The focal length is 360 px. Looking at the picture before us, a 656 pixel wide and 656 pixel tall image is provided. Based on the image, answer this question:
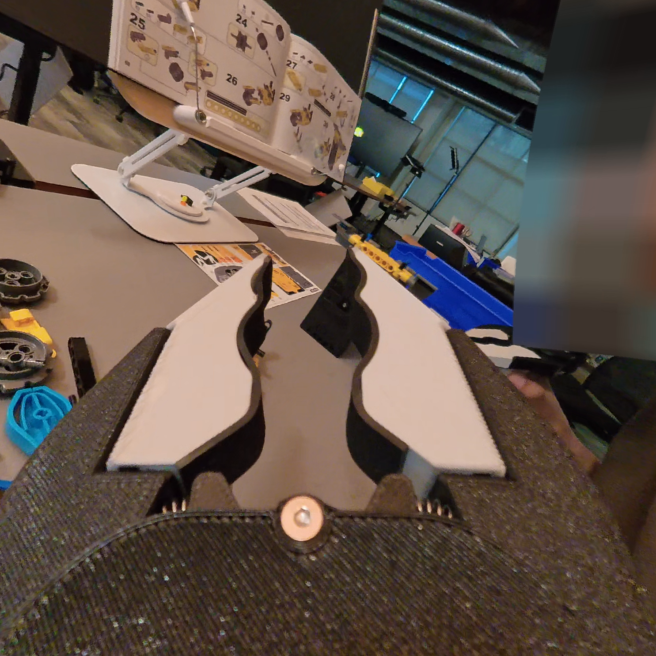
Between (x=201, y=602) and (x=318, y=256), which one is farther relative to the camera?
(x=318, y=256)

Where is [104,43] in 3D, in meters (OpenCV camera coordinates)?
(-0.169, -0.215, 0.237)

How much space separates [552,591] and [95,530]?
6.4 cm

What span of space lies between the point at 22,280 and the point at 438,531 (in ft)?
0.92

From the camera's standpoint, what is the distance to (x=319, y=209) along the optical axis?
11.356 ft

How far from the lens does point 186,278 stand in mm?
354

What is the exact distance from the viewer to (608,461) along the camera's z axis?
14.74 inches

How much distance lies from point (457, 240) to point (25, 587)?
2019 mm

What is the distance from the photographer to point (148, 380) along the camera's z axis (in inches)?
3.09

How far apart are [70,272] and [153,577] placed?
291mm

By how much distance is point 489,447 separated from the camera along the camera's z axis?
7.1 centimetres

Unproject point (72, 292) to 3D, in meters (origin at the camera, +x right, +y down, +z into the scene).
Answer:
(-0.190, -0.028, 0.251)

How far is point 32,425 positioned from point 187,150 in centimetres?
436.3

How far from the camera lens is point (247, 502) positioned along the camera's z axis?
0.694 feet

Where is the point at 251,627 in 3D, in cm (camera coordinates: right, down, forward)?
(-0.9, 3.5, 4.6)

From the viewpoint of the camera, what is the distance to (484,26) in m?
3.96

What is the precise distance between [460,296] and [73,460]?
1.981ft

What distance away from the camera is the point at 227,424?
71 mm

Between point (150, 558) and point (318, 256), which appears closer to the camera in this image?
point (150, 558)

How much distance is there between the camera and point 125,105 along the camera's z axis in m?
3.57

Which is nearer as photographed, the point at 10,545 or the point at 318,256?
the point at 10,545
